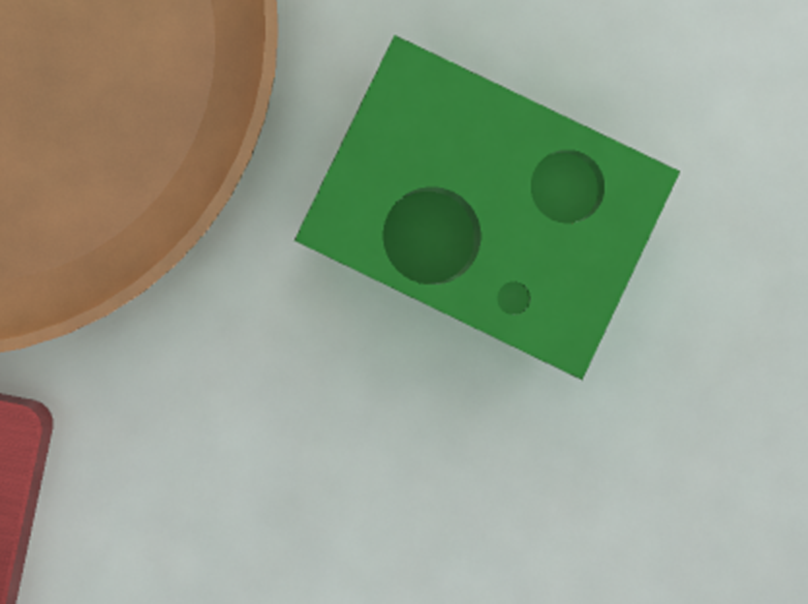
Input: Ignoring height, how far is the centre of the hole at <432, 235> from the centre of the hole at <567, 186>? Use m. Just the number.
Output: 0.050
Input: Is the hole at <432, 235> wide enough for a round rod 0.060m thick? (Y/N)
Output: N.
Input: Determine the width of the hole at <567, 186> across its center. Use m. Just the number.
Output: 0.026
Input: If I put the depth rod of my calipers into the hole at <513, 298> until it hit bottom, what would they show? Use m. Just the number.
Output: 0.003
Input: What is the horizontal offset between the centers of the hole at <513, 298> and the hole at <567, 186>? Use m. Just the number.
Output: 0.043
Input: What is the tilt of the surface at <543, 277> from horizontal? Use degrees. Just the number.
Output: 0
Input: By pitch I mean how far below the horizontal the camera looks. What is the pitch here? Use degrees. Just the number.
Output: 86
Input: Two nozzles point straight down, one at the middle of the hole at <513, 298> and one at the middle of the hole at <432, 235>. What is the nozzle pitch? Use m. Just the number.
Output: 0.035
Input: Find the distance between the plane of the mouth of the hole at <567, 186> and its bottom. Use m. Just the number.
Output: 0.009
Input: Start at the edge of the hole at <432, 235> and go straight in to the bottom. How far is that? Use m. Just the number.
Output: 0.018
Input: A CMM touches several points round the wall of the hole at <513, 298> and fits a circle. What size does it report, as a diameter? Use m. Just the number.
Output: 0.011
